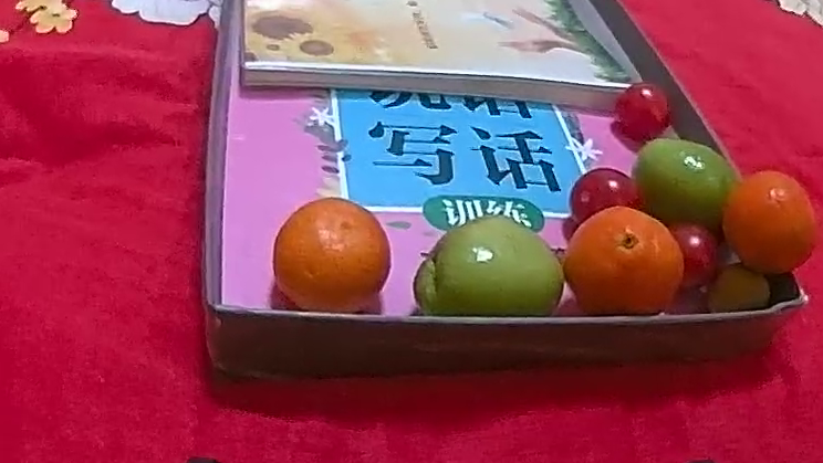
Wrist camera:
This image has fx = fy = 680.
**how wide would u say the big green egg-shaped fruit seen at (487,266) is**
1.8 inches

